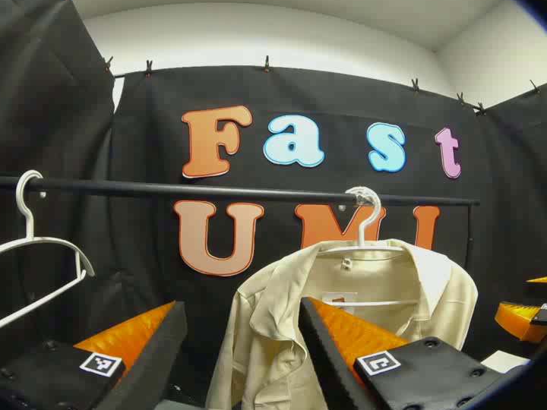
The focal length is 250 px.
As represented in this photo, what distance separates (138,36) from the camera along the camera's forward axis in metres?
1.11

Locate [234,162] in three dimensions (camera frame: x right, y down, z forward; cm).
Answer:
(-14.9, -18.8, 91.3)

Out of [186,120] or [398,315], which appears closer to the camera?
[398,315]

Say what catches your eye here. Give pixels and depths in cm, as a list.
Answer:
- shirt (365, 295): 33.0 cm

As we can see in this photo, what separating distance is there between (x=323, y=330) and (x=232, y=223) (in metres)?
0.77

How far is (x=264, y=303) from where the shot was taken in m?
0.33

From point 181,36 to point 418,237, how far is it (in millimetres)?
1809

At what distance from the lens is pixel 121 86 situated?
1.01 metres

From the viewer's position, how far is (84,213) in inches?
25.10

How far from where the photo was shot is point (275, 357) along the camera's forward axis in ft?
0.98

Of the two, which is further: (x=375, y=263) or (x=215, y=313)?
(x=215, y=313)

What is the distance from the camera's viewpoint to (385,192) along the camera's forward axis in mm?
865

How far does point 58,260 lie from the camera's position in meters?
0.48

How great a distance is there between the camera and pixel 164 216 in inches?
34.42

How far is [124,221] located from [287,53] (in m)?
1.29

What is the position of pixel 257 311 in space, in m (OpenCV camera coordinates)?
(-0.018, 0.177, 0.324)

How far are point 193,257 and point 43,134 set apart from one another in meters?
0.71
